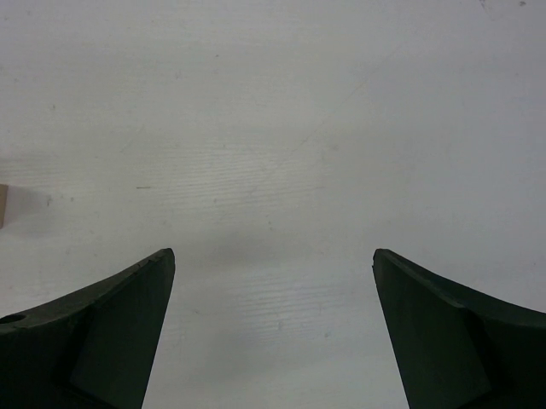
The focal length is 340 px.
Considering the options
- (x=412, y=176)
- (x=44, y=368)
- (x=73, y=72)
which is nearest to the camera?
(x=44, y=368)

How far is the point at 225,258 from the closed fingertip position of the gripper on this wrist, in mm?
106

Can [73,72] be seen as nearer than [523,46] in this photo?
Yes

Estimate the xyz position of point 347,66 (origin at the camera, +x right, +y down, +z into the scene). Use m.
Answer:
(0.055, -0.115, 0.269)

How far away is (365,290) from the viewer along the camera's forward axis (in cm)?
26.7

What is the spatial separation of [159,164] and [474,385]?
0.22 metres

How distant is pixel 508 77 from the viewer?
295mm

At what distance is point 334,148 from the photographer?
26.6cm

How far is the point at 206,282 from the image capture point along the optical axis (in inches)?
9.58

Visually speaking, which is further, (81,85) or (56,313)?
(81,85)

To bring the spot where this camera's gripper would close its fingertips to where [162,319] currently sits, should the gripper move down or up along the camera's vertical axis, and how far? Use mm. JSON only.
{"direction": "down", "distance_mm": 26}

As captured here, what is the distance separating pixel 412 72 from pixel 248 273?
0.21 m

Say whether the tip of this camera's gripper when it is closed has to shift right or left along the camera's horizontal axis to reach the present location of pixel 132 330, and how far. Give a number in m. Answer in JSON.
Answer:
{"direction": "left", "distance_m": 0.045}

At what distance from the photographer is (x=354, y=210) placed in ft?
0.88

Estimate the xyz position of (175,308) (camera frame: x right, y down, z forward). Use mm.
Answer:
(-75, 71, 239)

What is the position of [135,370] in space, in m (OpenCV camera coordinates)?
(-0.046, 0.051, 0.106)

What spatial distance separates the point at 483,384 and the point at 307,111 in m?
0.22

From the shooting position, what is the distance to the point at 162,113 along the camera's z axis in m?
0.24

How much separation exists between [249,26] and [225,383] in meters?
0.27

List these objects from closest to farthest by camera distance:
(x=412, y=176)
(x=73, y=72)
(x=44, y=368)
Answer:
(x=44, y=368) → (x=73, y=72) → (x=412, y=176)

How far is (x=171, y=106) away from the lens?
0.24 meters

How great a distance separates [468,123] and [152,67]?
26.4cm

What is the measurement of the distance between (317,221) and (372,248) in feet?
0.17

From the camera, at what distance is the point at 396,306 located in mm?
123

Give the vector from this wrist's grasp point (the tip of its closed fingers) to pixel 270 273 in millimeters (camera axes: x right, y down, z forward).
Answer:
(-6, 30, 103)

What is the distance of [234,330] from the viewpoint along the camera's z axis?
246mm
